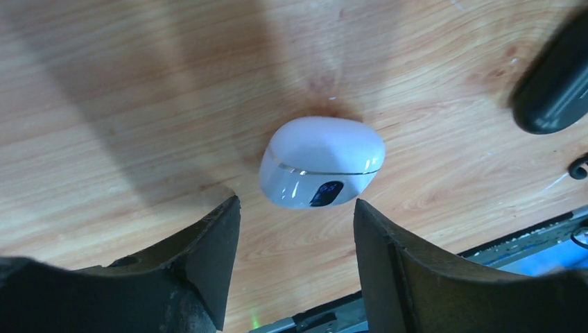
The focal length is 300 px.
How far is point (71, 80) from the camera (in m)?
0.087
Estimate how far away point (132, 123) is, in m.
0.103
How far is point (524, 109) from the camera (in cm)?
15.2
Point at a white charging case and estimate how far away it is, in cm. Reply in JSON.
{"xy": [325, 152], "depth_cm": 11.4}
